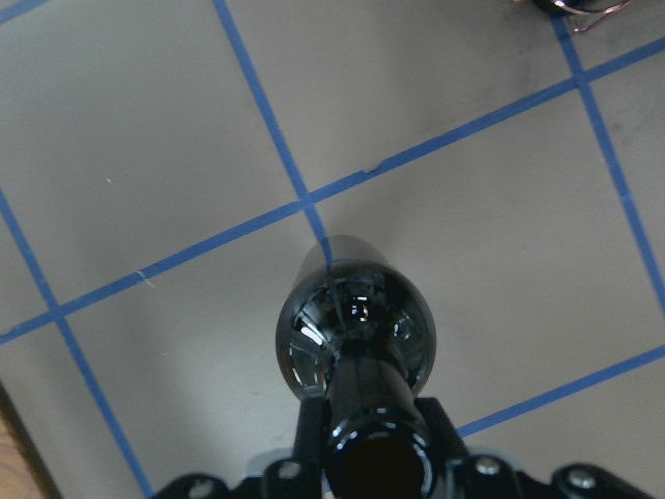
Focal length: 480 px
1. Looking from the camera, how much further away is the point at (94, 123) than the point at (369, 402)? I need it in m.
0.275
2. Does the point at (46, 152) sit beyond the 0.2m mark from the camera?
Yep
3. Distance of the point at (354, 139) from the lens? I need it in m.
0.400
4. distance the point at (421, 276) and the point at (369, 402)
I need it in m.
0.290
